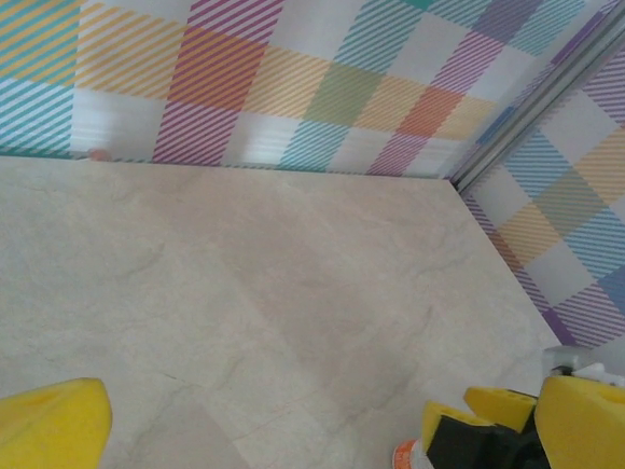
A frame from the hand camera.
### Depth reading at the small orange bottle near (x=410, y=466)?
(A) 0.222 m
(B) 0.376 m
(C) 0.131 m
(D) 0.078 m
(B) 0.376 m

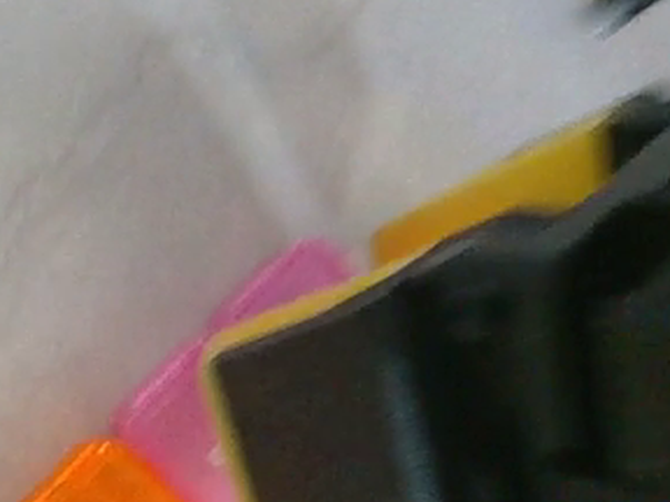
### Depth reading at the surface at (x=503, y=391)?
(A) 0.533 m
(B) 0.189 m
(C) 0.317 m
(D) 0.113 m
(D) 0.113 m

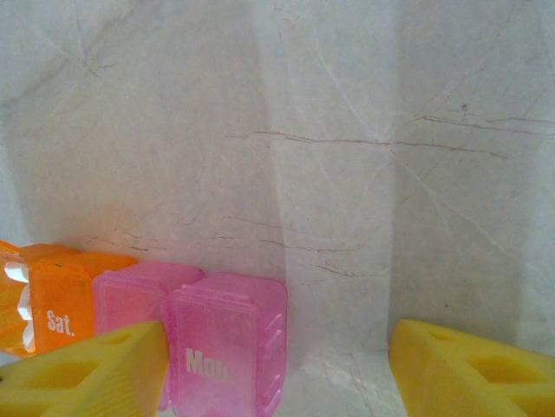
### Depth reading at the containers near (x=218, y=348)?
(A) 0.087 m
(B) 0.129 m
(A) 0.087 m

